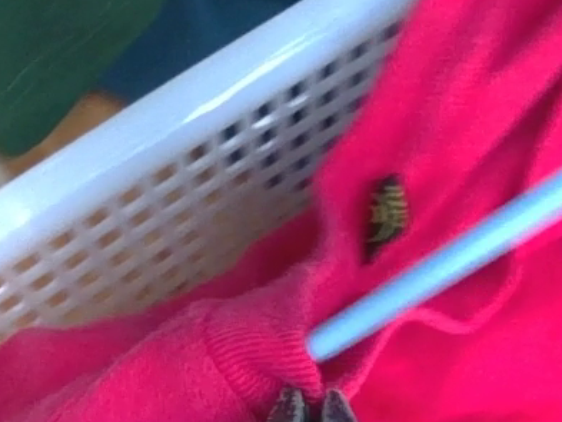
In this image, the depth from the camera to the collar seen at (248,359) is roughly 14.3 cm.
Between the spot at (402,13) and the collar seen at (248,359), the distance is 13.8 cm.
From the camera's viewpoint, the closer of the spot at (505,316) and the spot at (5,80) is the spot at (5,80).
